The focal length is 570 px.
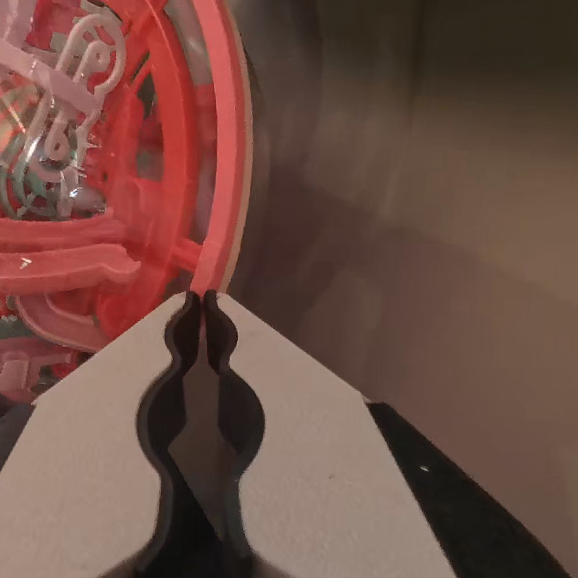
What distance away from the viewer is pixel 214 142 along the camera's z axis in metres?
0.146

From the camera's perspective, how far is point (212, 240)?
0.138m

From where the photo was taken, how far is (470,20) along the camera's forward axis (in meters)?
0.196

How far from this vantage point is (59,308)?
14.1 cm

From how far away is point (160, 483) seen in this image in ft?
0.248

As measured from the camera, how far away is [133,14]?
14.5 centimetres

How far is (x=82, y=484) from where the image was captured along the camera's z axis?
0.241 feet

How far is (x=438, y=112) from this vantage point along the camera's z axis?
0.191 m
